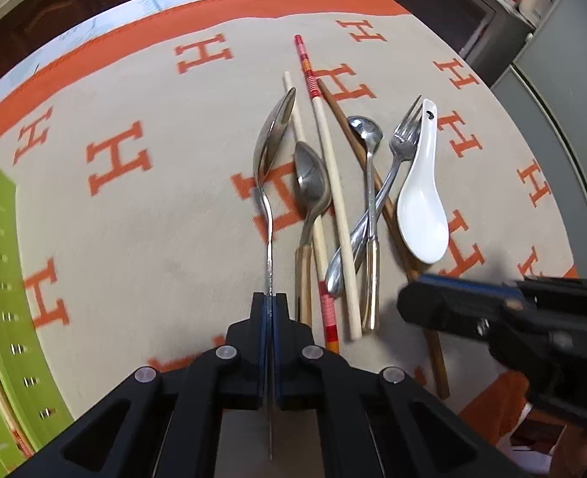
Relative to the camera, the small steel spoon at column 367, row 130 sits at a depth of 161 mm.
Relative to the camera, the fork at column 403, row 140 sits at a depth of 167 mm.
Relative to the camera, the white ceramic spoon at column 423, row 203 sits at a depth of 152 mm.
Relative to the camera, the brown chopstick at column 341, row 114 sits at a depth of 167 mm.
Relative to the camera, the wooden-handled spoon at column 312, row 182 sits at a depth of 141 mm.
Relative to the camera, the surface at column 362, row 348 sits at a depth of 131 mm.
